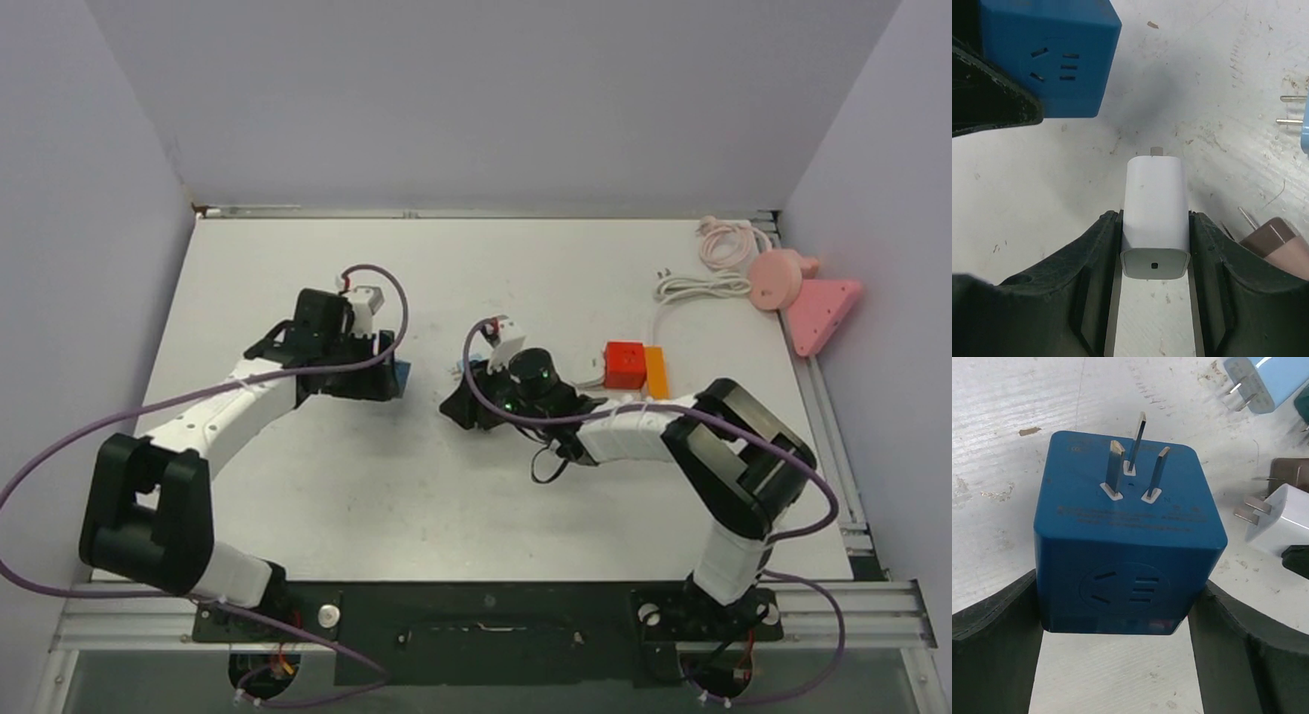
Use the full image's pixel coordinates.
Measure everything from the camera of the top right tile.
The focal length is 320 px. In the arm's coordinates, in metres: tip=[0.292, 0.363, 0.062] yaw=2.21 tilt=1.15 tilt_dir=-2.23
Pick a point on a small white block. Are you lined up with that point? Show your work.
Small white block: at (1155, 201)
Going straight down, the gripper lands at: (1202, 224)
Error right in the picture ~ 0.013 m (measured in the arm's xy plane; from this camera angle, the point appears left of the landing spot)
Error up in the picture ~ 0.004 m
Picture right, in the arm's axes = (cos(yaw), sin(yaw)) = (cos(2.21), sin(2.21)) = (-0.597, 0.803)
Picture up, in the arm's axes = (-sin(yaw), cos(yaw)) = (-0.803, -0.597)
Move = error right * picture right + error up * picture up = 0.013 * (-0.597, 0.803) + 0.004 * (-0.803, -0.597) = (-0.011, 0.008) m
Goal = tip + move = (0.292, 0.363) + (-0.011, 0.008) = (0.281, 0.371) m
Distance to move = sqrt((-0.011)**2 + 0.008**2) = 0.014 m
Lined up (within 0.02 m)? 0.014 < 0.02, so yes
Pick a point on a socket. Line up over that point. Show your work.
Socket: at (1056, 52)
Going straight down, the gripper lands at: (1202, 224)
Error right in the picture ~ -0.029 m
Error up in the picture ~ 0.073 m
Picture right, in the arm's axes = (cos(yaw), sin(yaw)) = (cos(2.21), sin(2.21)) = (-0.597, 0.803)
Picture up, in the arm's axes = (-sin(yaw), cos(yaw)) = (-0.803, -0.597)
Move = error right * picture right + error up * picture up = -0.029 * (-0.597, 0.803) + 0.073 * (-0.803, -0.597) = (-0.041, -0.067) m
Goal = tip + move = (0.292, 0.363) + (-0.041, -0.067) = (0.251, 0.296) m
Distance to move = sqrt((-0.041)**2 + (-0.067)**2) = 0.079 m
Lined up already (within 0.02 m)? 0.079 >= 0.02, so no
